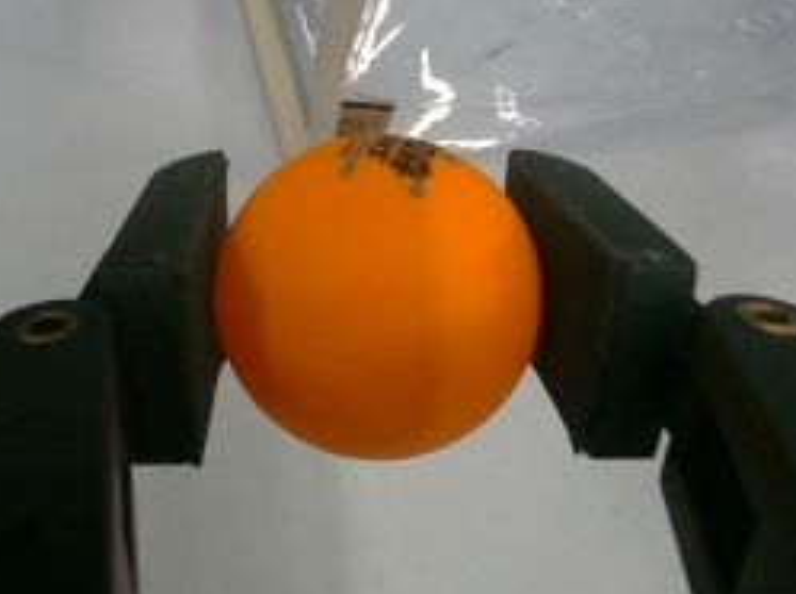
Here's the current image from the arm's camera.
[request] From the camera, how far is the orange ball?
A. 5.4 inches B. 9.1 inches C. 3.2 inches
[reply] C. 3.2 inches
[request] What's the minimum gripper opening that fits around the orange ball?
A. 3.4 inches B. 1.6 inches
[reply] B. 1.6 inches
